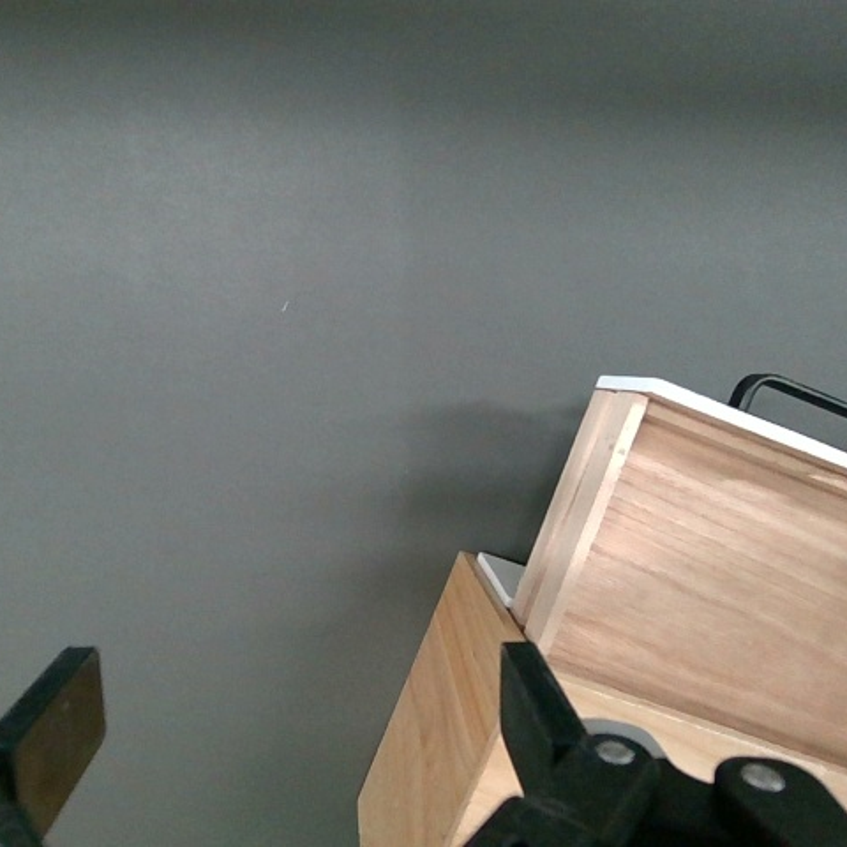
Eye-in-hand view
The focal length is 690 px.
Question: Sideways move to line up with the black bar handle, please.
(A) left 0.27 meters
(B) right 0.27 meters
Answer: B

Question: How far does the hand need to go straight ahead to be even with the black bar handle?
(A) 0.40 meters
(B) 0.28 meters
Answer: B

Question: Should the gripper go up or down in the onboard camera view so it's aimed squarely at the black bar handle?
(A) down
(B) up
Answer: B

